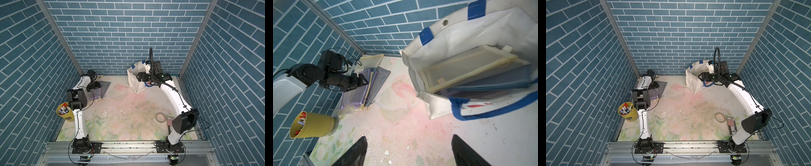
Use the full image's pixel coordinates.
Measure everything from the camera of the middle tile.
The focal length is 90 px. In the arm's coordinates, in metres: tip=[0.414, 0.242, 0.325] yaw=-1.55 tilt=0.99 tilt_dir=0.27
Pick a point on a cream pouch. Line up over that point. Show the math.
Cream pouch: at (466, 67)
Where the gripper would land: (436, 138)
Error right in the image ≈ 0.125 m
Error up in the image ≈ 0.174 m
Image right, in the arm's axes = (cos(yaw), sin(yaw)) = (cos(-1.55), sin(-1.55)) = (0.021, -1.000)
Image up, in the arm's axes = (-sin(yaw), cos(yaw)) = (1.000, 0.021)
Move = error right * image right + error up * image up = 0.125 * (0.021, -1.000) + 0.174 * (1.000, 0.021) = (0.177, -0.121) m
Goal = tip + move = (0.414, 0.242) + (0.177, -0.121) = (0.591, 0.121) m
Length of the move = sqrt(0.177^2 + (-0.121)^2) = 0.214 m
Lined up to begin with (within 0.02 m)? 0.214 >= 0.02, so no
